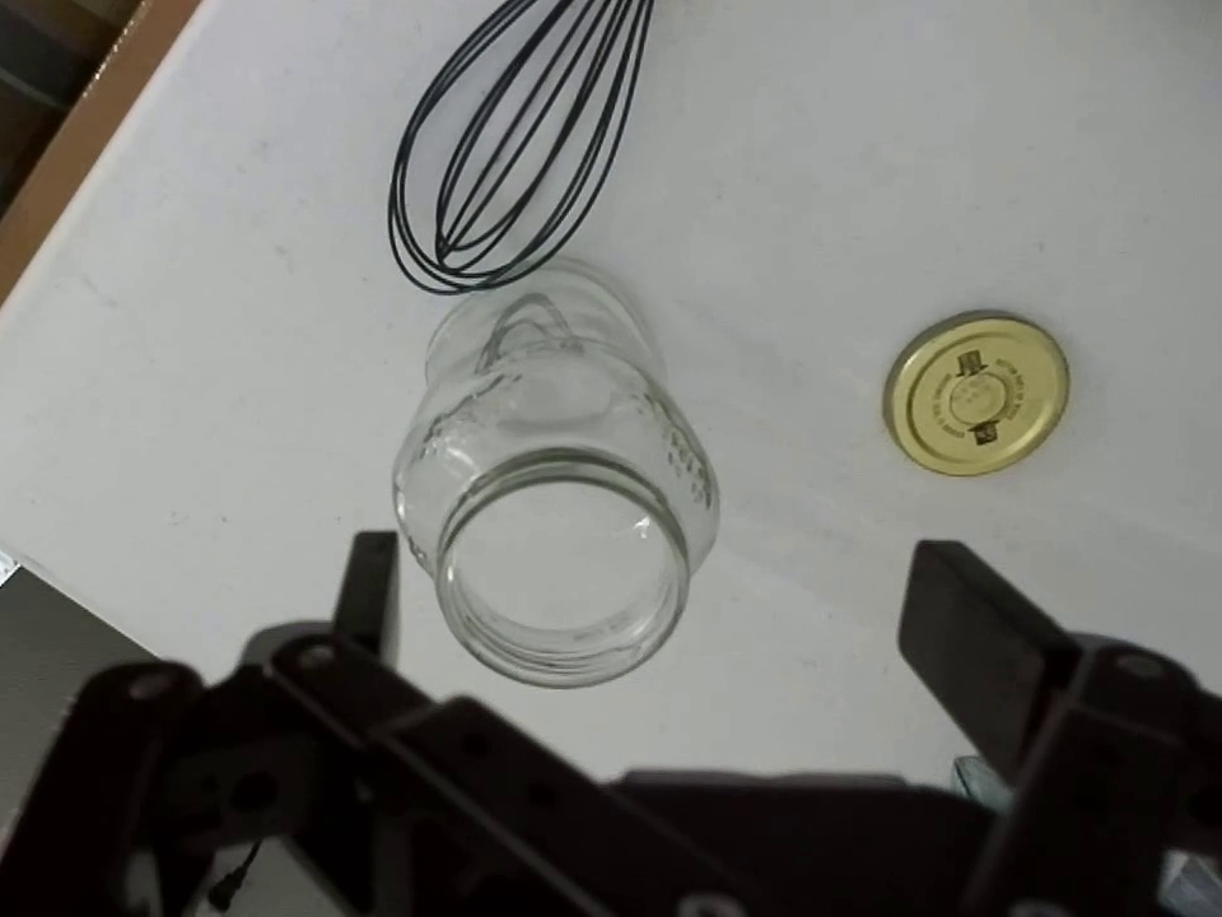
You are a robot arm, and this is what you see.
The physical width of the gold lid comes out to 7 cm.
